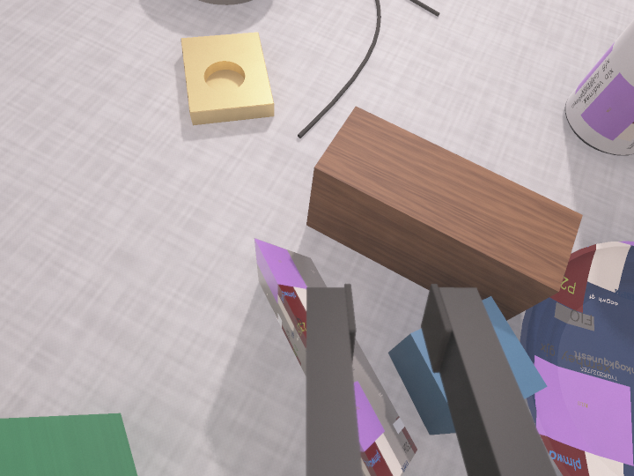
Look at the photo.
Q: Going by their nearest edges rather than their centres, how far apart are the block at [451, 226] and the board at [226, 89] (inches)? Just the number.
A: 2.5
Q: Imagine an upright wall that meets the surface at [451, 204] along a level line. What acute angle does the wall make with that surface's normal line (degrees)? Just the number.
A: 0
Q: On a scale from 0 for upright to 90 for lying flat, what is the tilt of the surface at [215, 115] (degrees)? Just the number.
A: 1
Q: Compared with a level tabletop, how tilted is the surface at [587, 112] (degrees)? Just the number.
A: 90
